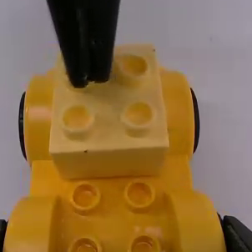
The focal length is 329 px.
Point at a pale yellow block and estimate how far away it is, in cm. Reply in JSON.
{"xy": [110, 102], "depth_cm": 8.9}
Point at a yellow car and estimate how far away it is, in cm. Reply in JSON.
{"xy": [113, 178], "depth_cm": 9.4}
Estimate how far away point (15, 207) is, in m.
0.09
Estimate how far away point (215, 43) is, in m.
0.17
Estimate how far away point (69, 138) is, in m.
0.09
